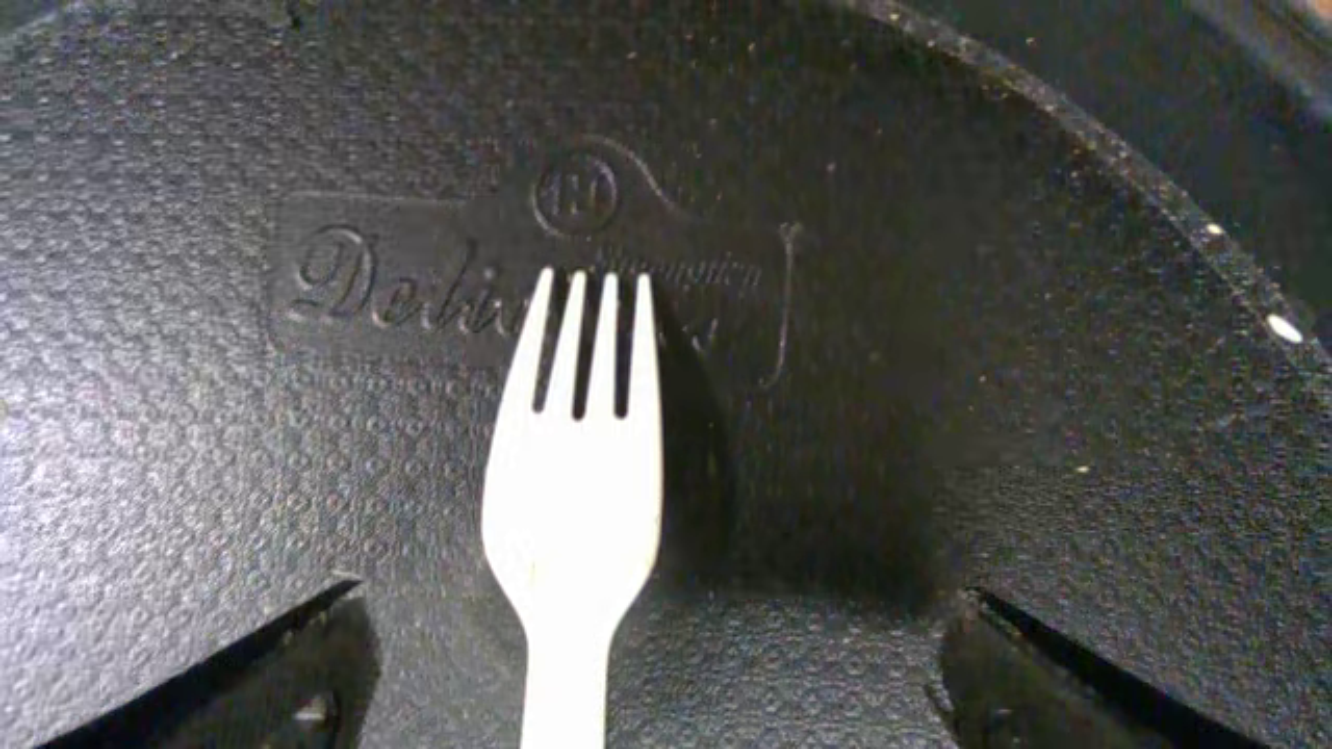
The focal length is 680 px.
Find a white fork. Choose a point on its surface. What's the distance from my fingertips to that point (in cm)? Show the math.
Where the fingertips would meet: pixel (658, 620), depth ≈ 9.5 cm
White fork: pixel (571, 506), depth ≈ 10.0 cm
Ahead = object depth - fingertip depth = 10.0 - 9.5 = 0.5 cm
Right of the fingertips ≈ -1.3 cm
Down from the fingertips ≈ -1.5 cm
Total distance = √(ahead² + right² + down²) = √(0.5² + (-1.3)² + (-1.5)²) = 2.0 cm
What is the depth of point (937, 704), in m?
0.10
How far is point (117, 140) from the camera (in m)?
0.11
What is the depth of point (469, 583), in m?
0.11
